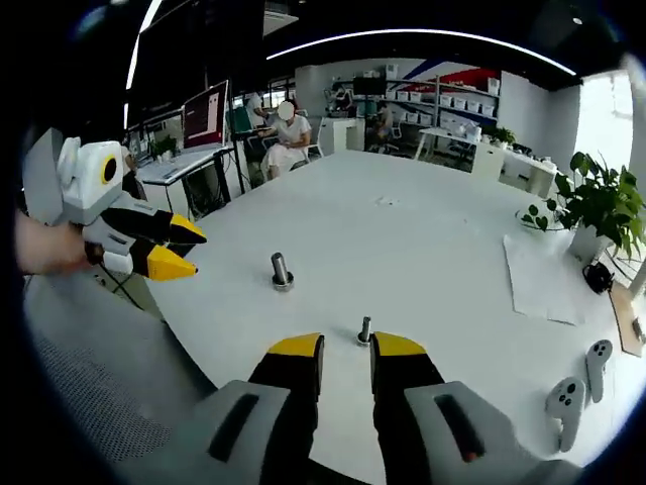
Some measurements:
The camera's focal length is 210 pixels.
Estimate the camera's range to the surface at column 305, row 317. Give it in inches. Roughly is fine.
12 in.
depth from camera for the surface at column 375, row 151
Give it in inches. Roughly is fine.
164 in.
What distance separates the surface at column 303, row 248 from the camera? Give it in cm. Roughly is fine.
45 cm.
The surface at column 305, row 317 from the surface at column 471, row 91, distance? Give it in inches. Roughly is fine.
230 in.
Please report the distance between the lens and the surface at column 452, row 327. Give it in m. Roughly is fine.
0.28 m.
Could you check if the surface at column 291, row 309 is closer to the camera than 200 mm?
No.
